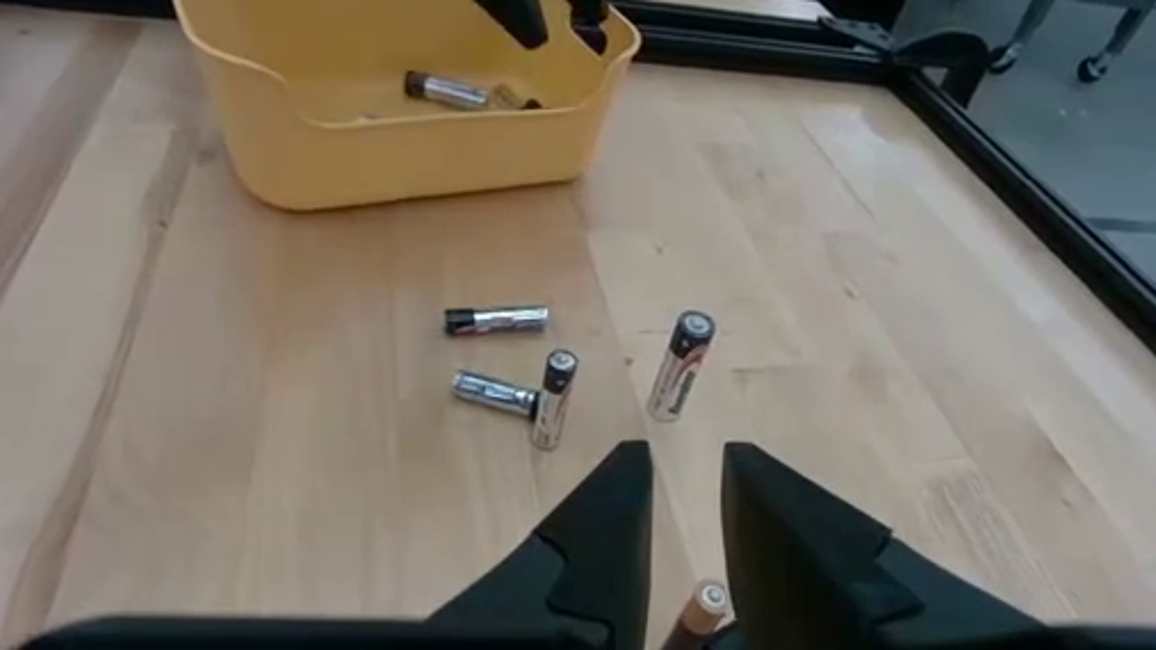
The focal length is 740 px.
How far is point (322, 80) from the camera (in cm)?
40.7
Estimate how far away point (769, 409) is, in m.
0.304
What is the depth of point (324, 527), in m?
0.228
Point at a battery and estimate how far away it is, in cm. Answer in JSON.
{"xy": [694, 331], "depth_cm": 25.8}
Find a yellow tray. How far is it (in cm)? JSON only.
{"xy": [313, 14], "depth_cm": 38.3}
